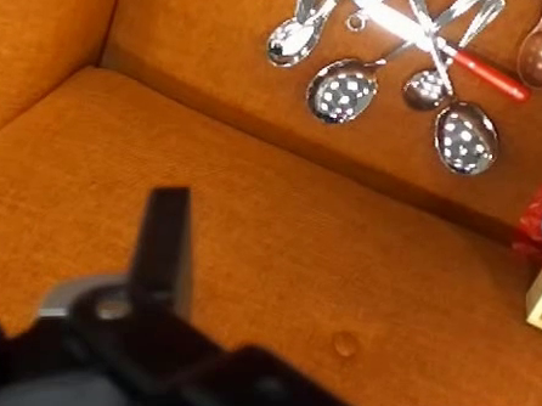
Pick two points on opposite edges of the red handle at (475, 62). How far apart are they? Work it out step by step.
True span ≈ 10.5 cm
Opposite edges: (442, 41), (528, 97)
Apparent span = √((528 - 442)² + (97 - 41)²) = 103 px
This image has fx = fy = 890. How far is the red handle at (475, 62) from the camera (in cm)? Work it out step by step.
Distance from the camera = focal length × true span / apparent span = 890 × 10.5 / 103 = 90.7 cm
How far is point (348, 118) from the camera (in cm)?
97.4
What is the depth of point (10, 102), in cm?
94.4
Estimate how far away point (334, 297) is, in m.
0.856
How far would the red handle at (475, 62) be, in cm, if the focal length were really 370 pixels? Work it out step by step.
Distance from the camera = focal length × true span / apparent span = 370 × 10.5 / 103 = 37.7 cm
